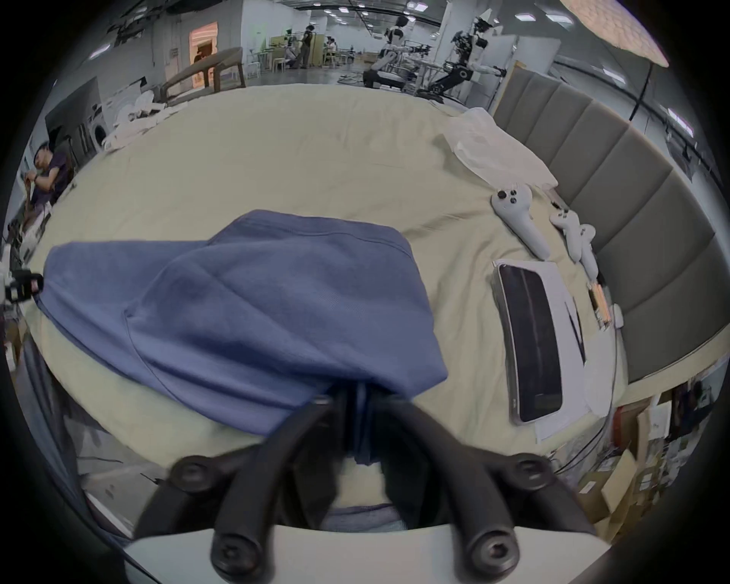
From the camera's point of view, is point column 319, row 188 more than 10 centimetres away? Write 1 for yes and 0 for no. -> 1
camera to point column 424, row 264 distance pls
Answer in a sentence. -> In this image, the depth of point column 424, row 264 is roughly 20.1 centimetres.
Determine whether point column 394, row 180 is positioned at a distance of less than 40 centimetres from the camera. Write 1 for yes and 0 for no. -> 1
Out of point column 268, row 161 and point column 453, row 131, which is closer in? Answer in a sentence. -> Of point column 268, row 161 and point column 453, row 131, the one in front from the camera's view is point column 268, row 161.
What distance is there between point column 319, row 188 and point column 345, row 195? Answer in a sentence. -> A straight line from point column 319, row 188 to point column 345, row 195 would be 3.1 centimetres long.
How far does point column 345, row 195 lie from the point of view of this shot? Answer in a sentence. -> The camera sees point column 345, row 195 at a depth of 22.9 centimetres.
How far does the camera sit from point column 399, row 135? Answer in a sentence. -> Point column 399, row 135 appears at a camera distance of 34.9 centimetres.
